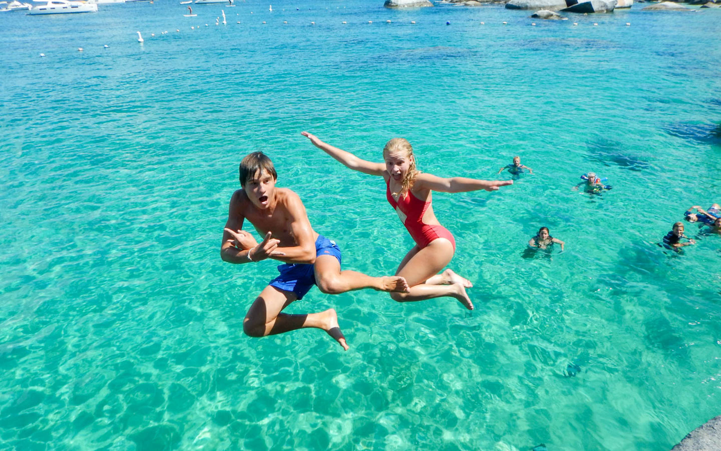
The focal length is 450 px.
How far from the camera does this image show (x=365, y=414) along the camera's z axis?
5262 mm

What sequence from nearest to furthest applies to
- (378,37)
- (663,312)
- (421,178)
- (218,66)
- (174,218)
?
(421,178)
(663,312)
(174,218)
(218,66)
(378,37)

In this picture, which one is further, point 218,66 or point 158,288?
point 218,66

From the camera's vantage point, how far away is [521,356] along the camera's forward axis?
6.06m

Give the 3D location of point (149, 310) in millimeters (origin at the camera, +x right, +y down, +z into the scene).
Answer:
(-3324, 1337, 7016)

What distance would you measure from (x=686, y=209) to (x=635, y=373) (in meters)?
6.15

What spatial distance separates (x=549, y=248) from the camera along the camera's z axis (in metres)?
8.44

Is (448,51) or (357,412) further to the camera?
(448,51)

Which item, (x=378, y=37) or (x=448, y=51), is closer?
(x=448, y=51)

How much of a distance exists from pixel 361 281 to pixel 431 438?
1.93m

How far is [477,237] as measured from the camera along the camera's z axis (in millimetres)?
9016

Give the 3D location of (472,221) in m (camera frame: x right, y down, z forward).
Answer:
(2.42, -0.08, 9.65)

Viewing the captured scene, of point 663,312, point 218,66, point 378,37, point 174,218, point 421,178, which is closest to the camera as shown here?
point 421,178

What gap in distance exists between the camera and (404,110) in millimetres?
17609

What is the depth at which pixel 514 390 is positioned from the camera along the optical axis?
5.54 m

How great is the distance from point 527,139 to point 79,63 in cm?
2779

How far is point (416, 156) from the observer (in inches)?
519

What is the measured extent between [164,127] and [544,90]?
1591 cm

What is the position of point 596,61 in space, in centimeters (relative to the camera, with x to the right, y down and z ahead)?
(1366, -948, 2580)

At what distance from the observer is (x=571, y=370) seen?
5.82m

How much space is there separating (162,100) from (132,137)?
17.1 ft

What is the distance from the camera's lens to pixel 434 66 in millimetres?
25234

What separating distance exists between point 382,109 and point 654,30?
103 ft
